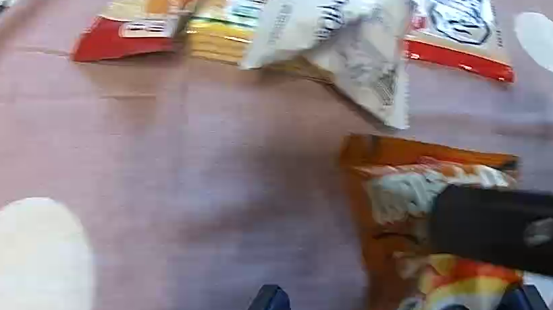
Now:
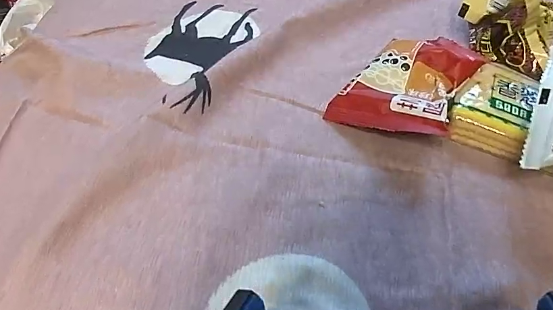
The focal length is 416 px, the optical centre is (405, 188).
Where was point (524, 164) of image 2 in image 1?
[247, 64]
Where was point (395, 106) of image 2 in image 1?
[126, 32]
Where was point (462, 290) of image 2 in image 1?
[181, 214]
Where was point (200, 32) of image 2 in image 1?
out of view
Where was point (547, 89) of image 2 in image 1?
out of view
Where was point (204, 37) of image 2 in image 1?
out of view
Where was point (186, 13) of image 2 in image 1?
out of view
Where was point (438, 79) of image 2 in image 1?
out of view
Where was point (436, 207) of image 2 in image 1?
[162, 128]
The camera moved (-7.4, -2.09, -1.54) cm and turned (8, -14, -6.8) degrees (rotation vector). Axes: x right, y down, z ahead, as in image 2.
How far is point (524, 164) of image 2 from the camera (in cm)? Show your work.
Same point in image 1: (247, 64)
Lens distortion: too large to triangulate
Estimated depth ≈ 18.5 cm
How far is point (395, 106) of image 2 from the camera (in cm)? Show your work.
Same point in image 1: (126, 32)
Lens distortion: too large to triangulate
Estimated depth ≈ 19.8 cm
